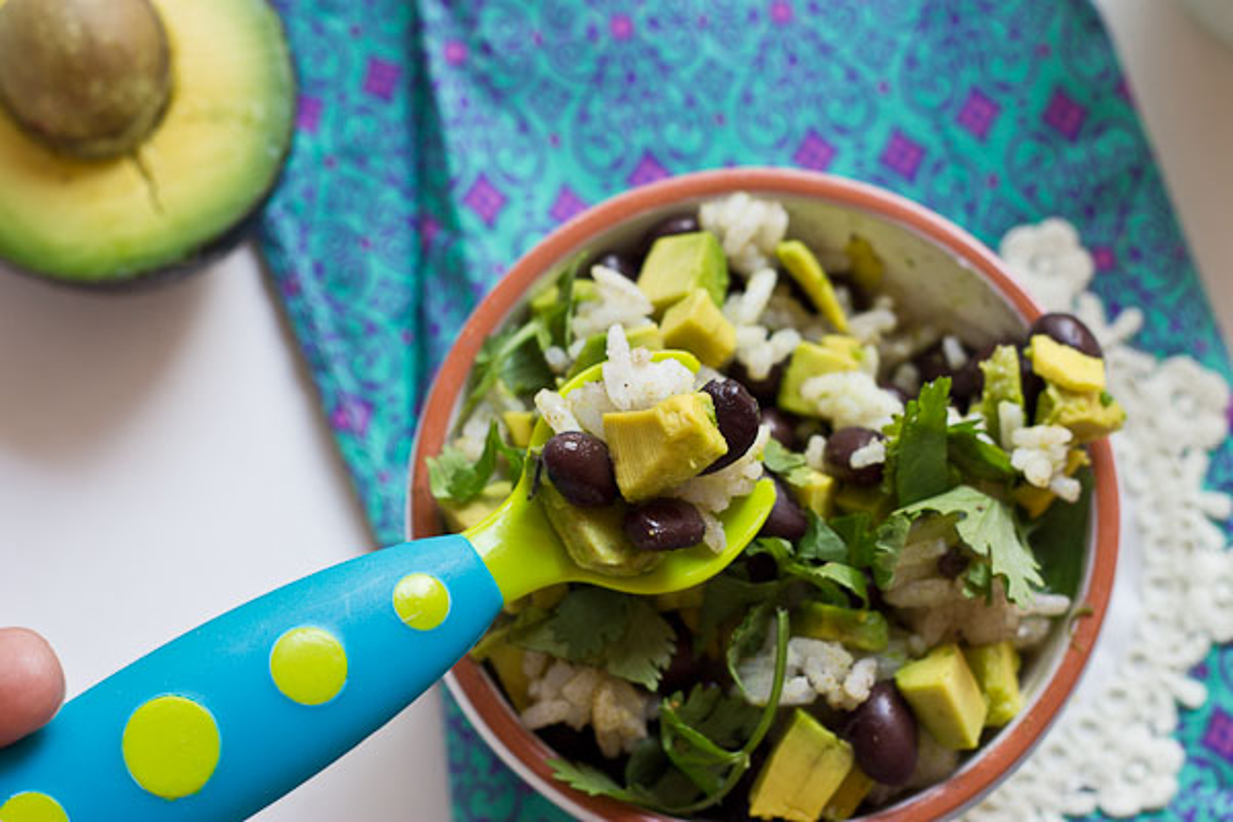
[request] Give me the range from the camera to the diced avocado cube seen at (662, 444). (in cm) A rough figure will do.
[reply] About 27 cm
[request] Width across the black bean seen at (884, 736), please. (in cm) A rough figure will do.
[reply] About 1 cm
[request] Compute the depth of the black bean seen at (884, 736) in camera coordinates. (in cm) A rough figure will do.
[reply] About 30 cm
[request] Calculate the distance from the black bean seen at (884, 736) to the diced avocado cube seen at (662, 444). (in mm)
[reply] About 63 mm
